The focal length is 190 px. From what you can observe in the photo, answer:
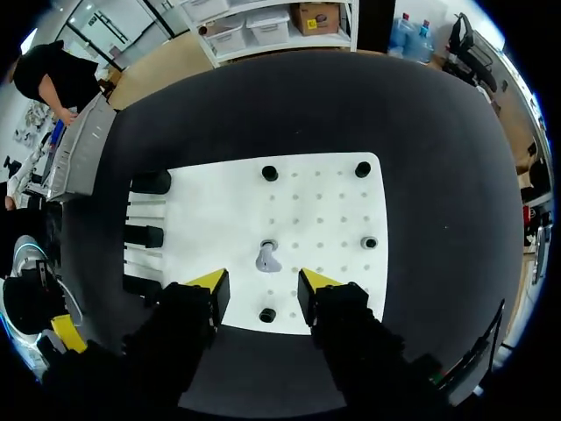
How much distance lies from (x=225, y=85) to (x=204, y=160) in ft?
0.384

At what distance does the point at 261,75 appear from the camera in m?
0.200

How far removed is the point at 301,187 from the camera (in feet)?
0.503

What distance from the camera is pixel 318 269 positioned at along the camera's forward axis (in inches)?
5.42

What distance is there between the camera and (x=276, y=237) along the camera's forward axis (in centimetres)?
15.1

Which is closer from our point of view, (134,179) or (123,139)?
(134,179)

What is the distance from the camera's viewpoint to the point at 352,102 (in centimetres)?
16.3

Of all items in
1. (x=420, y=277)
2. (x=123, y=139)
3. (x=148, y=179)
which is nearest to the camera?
(x=420, y=277)

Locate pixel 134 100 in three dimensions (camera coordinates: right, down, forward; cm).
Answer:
(-158.2, -122.3, 148.1)

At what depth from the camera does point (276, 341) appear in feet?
0.445

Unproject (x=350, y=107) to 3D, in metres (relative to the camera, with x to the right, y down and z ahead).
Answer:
(0.085, -0.102, 0.163)

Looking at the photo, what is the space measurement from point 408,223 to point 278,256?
119mm

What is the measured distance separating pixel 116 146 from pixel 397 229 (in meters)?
0.450

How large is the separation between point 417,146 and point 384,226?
0.097m

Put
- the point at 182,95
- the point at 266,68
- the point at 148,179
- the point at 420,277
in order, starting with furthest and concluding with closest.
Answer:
the point at 182,95, the point at 266,68, the point at 148,179, the point at 420,277

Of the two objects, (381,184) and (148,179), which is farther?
(148,179)

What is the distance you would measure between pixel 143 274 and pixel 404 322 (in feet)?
0.942

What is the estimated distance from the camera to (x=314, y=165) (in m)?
0.154

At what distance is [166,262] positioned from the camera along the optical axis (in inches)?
6.70

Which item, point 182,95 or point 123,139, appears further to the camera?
point 123,139

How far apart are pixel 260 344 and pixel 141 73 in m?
2.238

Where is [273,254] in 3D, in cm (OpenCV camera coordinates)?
(0.4, 4.1, 14.8)

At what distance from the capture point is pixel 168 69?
52.65 inches
